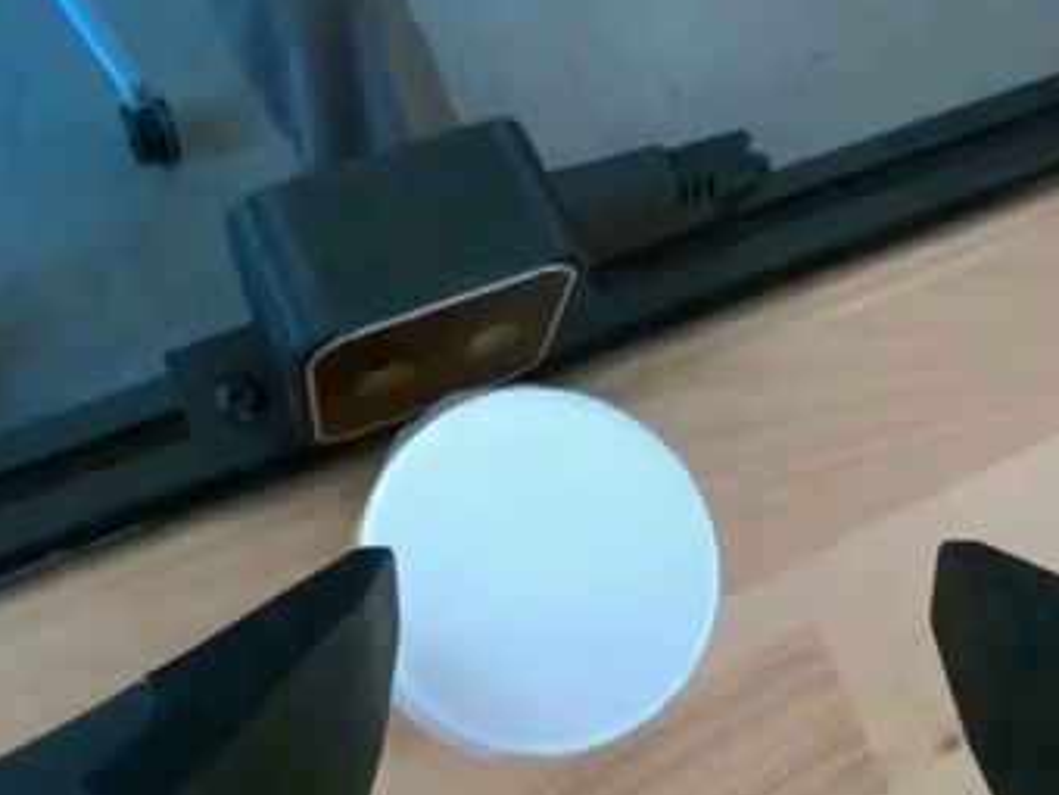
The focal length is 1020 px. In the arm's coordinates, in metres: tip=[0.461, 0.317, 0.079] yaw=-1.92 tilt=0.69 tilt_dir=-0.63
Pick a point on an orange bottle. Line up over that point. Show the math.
Orange bottle: pixel (537, 565)
Where the gripper would land: (632, 619)
Gap right in the picture ≈ -0.012 m
Gap up in the picture ≈ 0.006 m
Picture right, in the arm's axes = (cos(yaw), sin(yaw)) = (cos(-1.92), sin(-1.92)) = (-0.342, -0.940)
Picture up, in the arm's axes = (-sin(yaw), cos(yaw)) = (0.940, -0.342)
Move = gap right × picture right + gap up × picture up = -0.012 × (-0.342, -0.940) + 0.006 × (0.940, -0.342) = (0.010, 0.009) m
Goal = tip + move = (0.461, 0.317) + (0.010, 0.009) = (0.471, 0.326) m
Length of the move = √(0.010² + 0.009²) = 0.013 m
Already lined up (within 0.02 m)? 0.013 < 0.02, so yes
